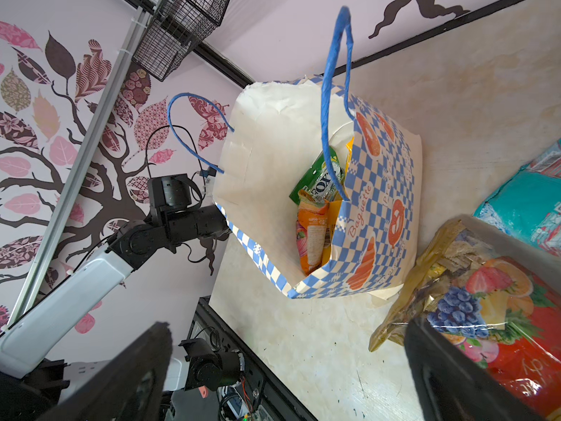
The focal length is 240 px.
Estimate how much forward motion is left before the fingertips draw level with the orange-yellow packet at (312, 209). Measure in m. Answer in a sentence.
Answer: Counting only the direction the gripper points, the orange-yellow packet at (312, 209) is ahead of the jaw tips by 0.317 m.
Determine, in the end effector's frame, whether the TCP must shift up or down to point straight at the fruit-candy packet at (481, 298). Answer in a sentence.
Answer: In the gripper frame, the vertical direction toward the fruit-candy packet at (481, 298) is down.
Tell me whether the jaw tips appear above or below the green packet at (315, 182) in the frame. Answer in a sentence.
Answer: The jaw tips appear below the green packet at (315, 182) in the frame.
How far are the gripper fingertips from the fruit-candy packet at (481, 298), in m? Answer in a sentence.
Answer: The straight-line distance between the gripper tips and the fruit-candy packet at (481, 298) is 0.263 m.
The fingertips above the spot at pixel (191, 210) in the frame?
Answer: No.
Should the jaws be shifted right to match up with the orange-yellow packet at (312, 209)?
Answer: Yes
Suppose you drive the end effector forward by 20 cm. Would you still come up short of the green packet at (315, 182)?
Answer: Yes
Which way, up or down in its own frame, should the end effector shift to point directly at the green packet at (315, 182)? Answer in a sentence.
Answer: To aim directly at the green packet at (315, 182), the end effector must shift, in its own frame, down.
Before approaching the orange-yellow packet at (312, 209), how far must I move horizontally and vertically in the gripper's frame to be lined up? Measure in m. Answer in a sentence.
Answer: The alignment correction needed for the orange-yellow packet at (312, 209) in the gripper's frame is 0.040 m right and 0.127 m down.
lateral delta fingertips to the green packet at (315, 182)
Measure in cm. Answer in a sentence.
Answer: The sideways correction needed to align the end effector with the green packet at (315, 182) is 5.3 cm right.
